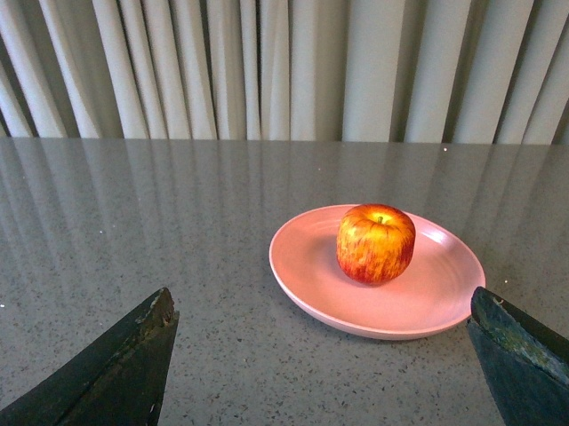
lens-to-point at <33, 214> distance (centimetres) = 45.1
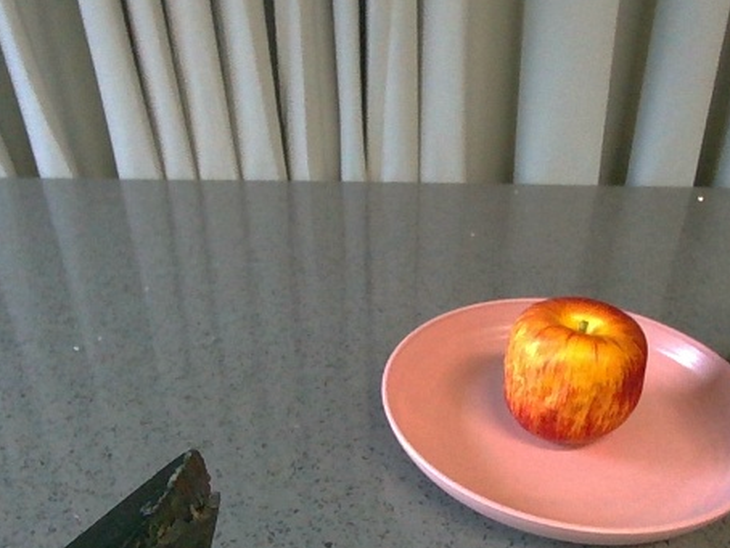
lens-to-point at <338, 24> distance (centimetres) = 65.3
